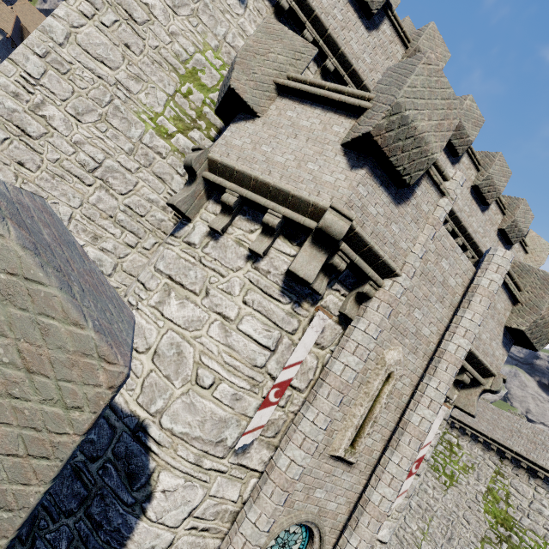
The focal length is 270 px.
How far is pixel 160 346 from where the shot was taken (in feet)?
17.2

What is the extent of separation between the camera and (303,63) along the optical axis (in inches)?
243

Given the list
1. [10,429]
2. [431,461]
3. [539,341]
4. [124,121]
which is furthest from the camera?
[431,461]

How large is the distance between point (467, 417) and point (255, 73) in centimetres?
3164

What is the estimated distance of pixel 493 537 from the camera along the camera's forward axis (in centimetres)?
2031

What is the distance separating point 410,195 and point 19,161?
8231 mm

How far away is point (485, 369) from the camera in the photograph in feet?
24.5

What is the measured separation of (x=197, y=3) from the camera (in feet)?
22.9

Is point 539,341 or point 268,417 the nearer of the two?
point 268,417

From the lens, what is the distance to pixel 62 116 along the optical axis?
6.08 meters

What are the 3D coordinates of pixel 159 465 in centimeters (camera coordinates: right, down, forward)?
(-194, 320, 461)

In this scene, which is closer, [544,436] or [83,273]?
[83,273]

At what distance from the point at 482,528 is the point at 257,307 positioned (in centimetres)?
2944

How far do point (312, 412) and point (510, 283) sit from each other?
6.46 meters

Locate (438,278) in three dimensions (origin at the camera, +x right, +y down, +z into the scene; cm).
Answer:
(413, 10, 690)

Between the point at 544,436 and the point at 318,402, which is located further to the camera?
the point at 544,436

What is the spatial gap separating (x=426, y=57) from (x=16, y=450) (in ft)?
22.2

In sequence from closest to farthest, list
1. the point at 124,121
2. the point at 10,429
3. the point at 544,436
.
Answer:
the point at 10,429 < the point at 124,121 < the point at 544,436

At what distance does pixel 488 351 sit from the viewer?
752 centimetres

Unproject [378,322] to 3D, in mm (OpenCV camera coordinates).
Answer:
(2048, 952, 5395)

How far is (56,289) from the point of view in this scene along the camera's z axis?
55.7 inches

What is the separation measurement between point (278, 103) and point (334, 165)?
2.13 m

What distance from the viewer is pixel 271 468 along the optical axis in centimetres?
505
